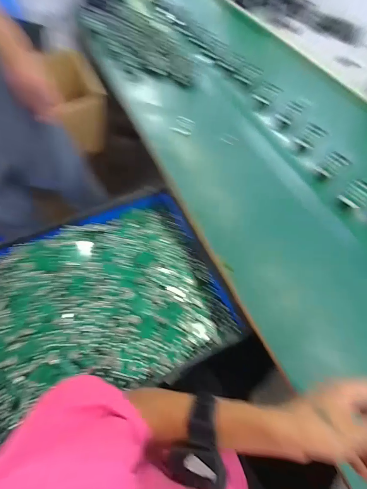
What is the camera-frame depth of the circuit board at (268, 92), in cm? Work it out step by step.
Opposite edges: (274, 84), (257, 104)
Physical size parallel to the image plane ~ 8.2 cm
Size in pixels = sqrt((274 - 257)**2 + (104 - 84)**2) = 26 px
Focal length ~ 230 px
Distance from the camera = focal length * physical size / size in pixels = 230 * 8.2 / 26 = 72.5 cm
